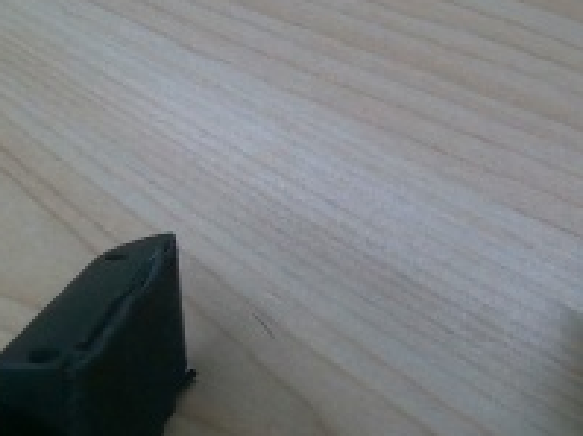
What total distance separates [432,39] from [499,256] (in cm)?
5.6

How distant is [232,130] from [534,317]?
69 millimetres

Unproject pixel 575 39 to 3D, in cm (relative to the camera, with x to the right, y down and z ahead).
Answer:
(6.5, -4.1, 14.0)

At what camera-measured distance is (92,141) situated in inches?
5.25

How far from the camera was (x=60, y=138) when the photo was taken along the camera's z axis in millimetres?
134

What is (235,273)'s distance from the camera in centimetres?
11.6

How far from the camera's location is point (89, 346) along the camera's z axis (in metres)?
0.07

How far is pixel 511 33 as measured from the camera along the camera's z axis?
5.58 inches

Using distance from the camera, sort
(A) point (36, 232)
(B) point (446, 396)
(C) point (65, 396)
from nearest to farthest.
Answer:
(C) point (65, 396)
(B) point (446, 396)
(A) point (36, 232)

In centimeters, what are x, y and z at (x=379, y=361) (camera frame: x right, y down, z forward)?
(1.5, 2.4, 10.6)

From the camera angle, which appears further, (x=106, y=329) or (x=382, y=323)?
(x=382, y=323)

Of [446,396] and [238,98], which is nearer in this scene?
[446,396]

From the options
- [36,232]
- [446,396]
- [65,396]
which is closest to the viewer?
[65,396]

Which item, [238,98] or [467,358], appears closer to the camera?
[467,358]

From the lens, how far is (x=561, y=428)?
0.322ft

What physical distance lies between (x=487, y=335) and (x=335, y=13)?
83 mm

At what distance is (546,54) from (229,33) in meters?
0.07

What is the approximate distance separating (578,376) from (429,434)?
1.08 inches

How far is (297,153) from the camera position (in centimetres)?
12.8

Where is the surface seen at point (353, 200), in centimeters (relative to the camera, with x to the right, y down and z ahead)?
(1.2, -0.3, 12.2)

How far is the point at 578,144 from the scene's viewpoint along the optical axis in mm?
125

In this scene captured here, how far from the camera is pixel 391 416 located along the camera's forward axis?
0.332 feet
